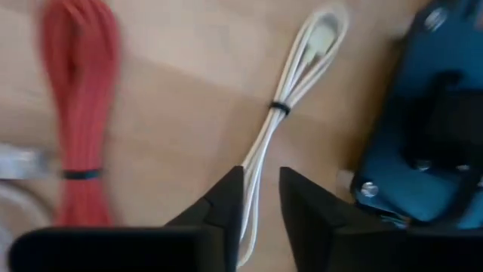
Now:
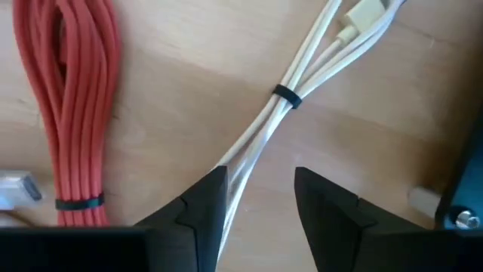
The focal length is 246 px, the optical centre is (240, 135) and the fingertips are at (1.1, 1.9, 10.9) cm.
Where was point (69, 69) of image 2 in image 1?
[81, 69]
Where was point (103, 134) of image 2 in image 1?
[104, 120]
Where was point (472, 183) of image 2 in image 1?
[372, 161]
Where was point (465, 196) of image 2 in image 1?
[367, 171]
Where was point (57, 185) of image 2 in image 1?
[65, 160]
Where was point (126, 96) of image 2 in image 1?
[122, 92]
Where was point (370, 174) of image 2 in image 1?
[312, 159]
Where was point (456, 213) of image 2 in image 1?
[361, 184]
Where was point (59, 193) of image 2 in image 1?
[67, 166]
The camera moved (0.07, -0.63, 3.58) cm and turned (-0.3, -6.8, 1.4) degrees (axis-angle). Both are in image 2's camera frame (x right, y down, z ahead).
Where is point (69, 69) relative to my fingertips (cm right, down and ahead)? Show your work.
Match in image 1: (81, 69)
Lens distortion: small
Without the rotation = (81, 69) rotated by (0.3, 6.8, -1.4) degrees = (118, 75)
Disparity in x = 118 − 69 = 49 px
Pixels from centre = 118 − 240 = -122 px
Depth = (focal length × move right − pixels from centre × move ahead) ÷ disparity = (246 × 0.07 − (-122) × 3.58) ÷ 49 = (17.22 − (-436.76)) ÷ 49 = 453.98 ÷ 49 = 9.3 cm
Right of the camera = (x − centre x) × depth ÷ focal length = (69 − 240) × 9.3 ÷ 246 = -6.5 cm
Down from the camera = (y − centre y) × depth ÷ focal length = (69 − 135) × 9.3 ÷ 246 = -2.5 cm
From the fingertips = (right, down, depth) − fingertips = (-6.5, -2.5, 9.3) − (1.1, 1.9, 10.9) = (-7.6, -4.4, -1.6) cm
Would closing now pinch that exact spot? no
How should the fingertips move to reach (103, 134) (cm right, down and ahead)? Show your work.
Match in image 1: (104, 120)
Lens distortion: small
Without the rotation = (104, 120) rotated by (0.3, 6.8, -1.4) degrees = (140, 122)
Disparity in x = 140 − 103 = 37 px
Pixels from centre = 140 − 240 = -100 px
Depth = (focal length × move right − pixels from centre × move ahead) ÷ disparity = (246 × 0.07 − (-100) × 3.58) ÷ 37 = (17.22 − (-358)) ÷ 37 = 375.22 ÷ 37 = 10.1 cm
Right of the camera = (x − centre x) × depth ÷ focal length = (103 − 240) × 10.1 ÷ 246 = -5.6 cm
Down from the camera = (y − centre y) × depth ÷ focal length = (134 − 135) × 10.1 ÷ 246 = 0.0 cm
From the fingertips = (right, down, depth) − fingertips = (-5.6, 0.0, 10.1) − (1.1, 1.9, 10.9) = (-6.7, -1.9, -0.8) cm
Would closing now pinch that exact spot? no
